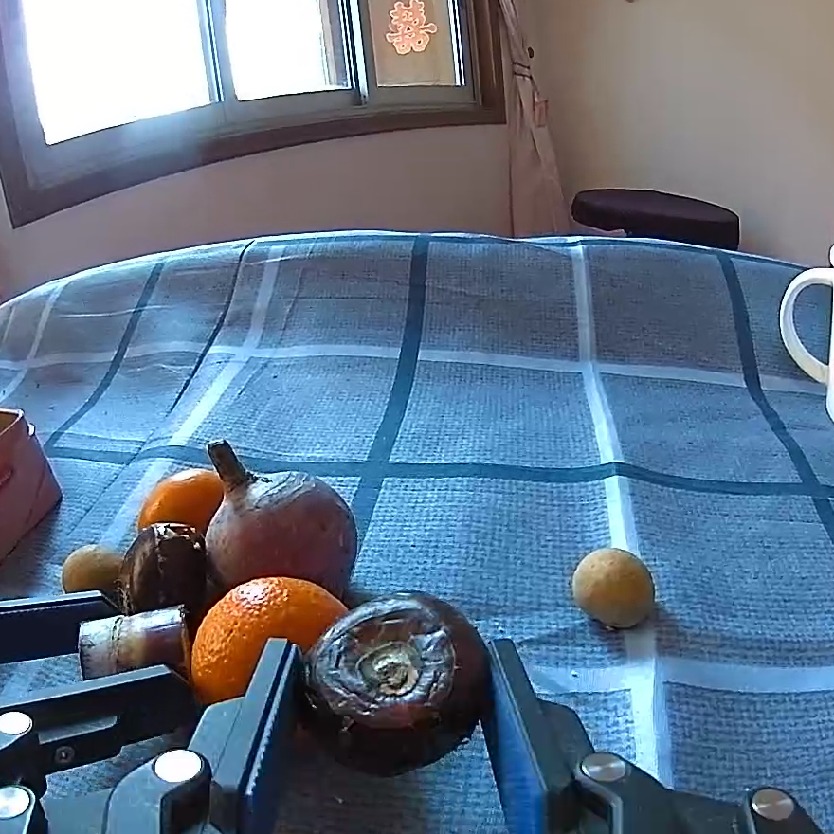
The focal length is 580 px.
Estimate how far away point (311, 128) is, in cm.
134.5
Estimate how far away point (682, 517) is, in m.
0.211
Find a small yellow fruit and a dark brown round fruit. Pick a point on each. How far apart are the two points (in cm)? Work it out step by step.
Small yellow fruit: pixel (612, 585), depth: about 16.8 cm
Dark brown round fruit: pixel (396, 679), depth: about 10.4 cm
Offset across the image: about 6.8 cm
Depth offset = 16.8 - 10.4 = 6.4 cm
Straight-line distance = sqrt(offset across the image^2 + depth offset^2) = sqrt(6.8^2 + 6.4^2) = 9.3 cm
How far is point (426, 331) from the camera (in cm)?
33.7
